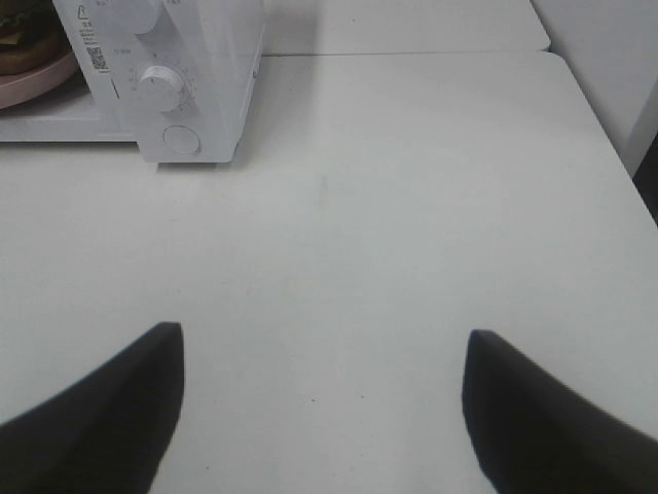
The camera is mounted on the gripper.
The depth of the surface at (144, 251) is 47.0 centimetres.
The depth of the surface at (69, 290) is 44.5 centimetres.
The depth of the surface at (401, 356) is 38.4 centimetres.
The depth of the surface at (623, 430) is 8.0 centimetres.
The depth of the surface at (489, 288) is 42.1 centimetres.
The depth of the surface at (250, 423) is 35.8 centimetres.
